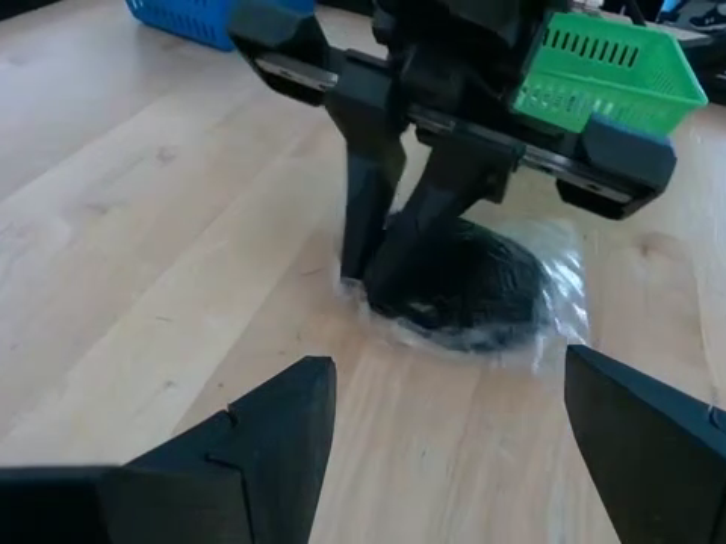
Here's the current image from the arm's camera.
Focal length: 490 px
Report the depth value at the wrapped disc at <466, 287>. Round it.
In this image, the depth of the wrapped disc at <466, 287> is roughly 21 centimeters.
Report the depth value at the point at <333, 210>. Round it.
In this image, the depth of the point at <333, 210> is roughly 26 centimeters.
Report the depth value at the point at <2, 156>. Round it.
In this image, the depth of the point at <2, 156> is roughly 27 centimeters.
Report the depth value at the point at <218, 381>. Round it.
In this image, the depth of the point at <218, 381> is roughly 18 centimeters.
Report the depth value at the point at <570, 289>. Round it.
In this image, the depth of the point at <570, 289> is roughly 22 centimeters.
